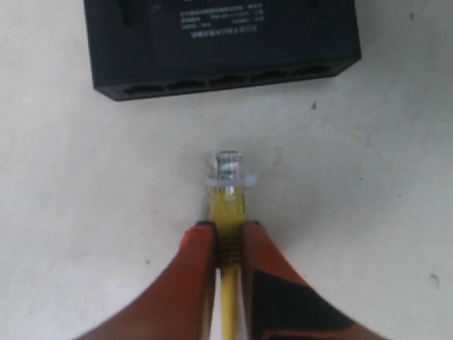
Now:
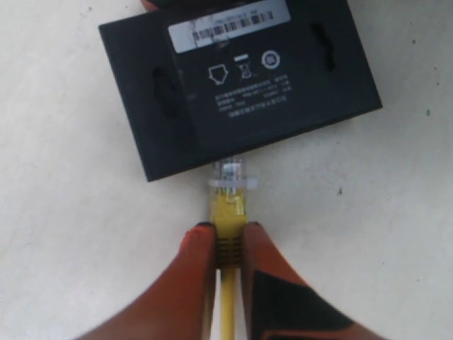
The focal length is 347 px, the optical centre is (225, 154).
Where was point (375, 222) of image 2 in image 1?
[352, 136]
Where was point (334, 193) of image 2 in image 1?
[307, 108]
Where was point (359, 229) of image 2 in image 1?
[335, 145]
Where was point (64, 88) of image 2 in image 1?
[17, 11]
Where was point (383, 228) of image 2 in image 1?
[360, 142]
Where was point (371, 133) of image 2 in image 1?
hidden
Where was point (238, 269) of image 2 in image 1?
moved
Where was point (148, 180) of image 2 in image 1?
[96, 90]
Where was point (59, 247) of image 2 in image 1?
[26, 174]
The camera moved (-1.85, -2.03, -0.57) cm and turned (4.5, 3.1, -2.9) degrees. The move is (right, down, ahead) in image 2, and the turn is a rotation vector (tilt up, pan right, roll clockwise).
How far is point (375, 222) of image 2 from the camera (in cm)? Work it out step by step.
In image 1: (352, 136)
Lens distortion: small
Corrected for the turn = (352, 136) rotated by (-4.5, -3.1, 2.9) degrees = (331, 169)
Parallax in y = 169 - 222 = -53 px
Pixels from centre = 169 - 154 = 15 px
Depth = (focal length * move down - pixels from centre * move ahead) / parallax = (347 * (-2.03) - 15 * (-0.57)) / (-53) = (-704.41 - (-8.55)) / (-53) = -695.86 / (-53) = 13.1 cm
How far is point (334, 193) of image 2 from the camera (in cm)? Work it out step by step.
In image 1: (307, 108)
Lens distortion: small
Corrected for the turn = (307, 108) rotated by (-4.5, -3.1, 2.9) degrees = (288, 140)
Parallax in y = 140 - 193 = -53 px
Pixels from centre = 140 - 154 = -14 px
Depth = (focal length * move down - pixels from centre * move ahead) / parallax = (347 * (-2.03) - (-14) * (-0.57)) / (-53) = (-704.41 - 7.98) / (-53) = -712.39 / (-53) = 13.4 cm
